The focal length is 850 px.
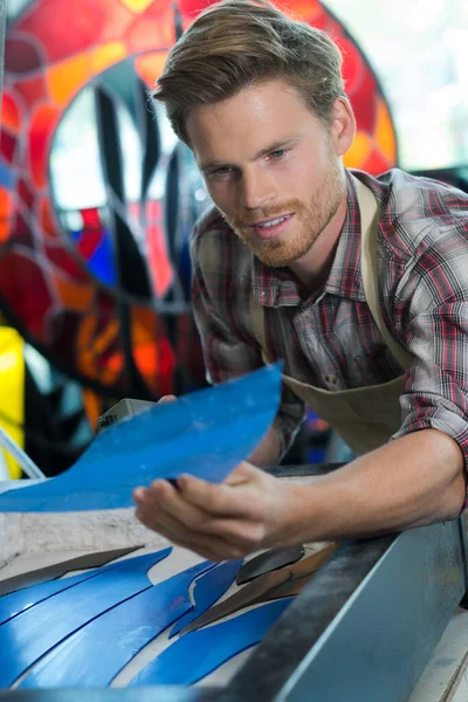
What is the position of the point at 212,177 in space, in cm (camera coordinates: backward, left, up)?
(-106, 3, 22)

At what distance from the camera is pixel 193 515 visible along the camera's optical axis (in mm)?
598

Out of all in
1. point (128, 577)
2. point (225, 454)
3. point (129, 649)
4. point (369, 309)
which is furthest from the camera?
point (369, 309)

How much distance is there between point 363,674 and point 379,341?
584 mm

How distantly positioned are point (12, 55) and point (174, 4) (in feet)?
1.78

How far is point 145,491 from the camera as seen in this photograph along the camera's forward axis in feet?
1.93

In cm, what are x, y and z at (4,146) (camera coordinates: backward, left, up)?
(-270, 73, 65)

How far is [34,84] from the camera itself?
8.83ft

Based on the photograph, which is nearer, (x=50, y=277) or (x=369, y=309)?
(x=369, y=309)

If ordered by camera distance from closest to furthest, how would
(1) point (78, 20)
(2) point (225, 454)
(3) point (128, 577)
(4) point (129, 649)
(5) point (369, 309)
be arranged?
1. (2) point (225, 454)
2. (4) point (129, 649)
3. (3) point (128, 577)
4. (5) point (369, 309)
5. (1) point (78, 20)

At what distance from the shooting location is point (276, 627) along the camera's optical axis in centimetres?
56

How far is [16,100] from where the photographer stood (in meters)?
2.69

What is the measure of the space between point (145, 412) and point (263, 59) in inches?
23.9

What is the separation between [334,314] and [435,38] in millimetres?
1591

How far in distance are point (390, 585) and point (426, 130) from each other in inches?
79.8

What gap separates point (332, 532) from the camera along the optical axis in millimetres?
737

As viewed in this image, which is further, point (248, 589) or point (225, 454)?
point (248, 589)

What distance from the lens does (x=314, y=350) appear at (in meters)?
1.18

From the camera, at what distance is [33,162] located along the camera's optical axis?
8.84ft

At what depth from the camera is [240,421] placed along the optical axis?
534mm

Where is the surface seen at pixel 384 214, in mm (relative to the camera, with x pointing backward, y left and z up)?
(-1067, -188, 170)

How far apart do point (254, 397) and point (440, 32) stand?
2.17 metres

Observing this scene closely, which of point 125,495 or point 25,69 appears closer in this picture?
point 125,495
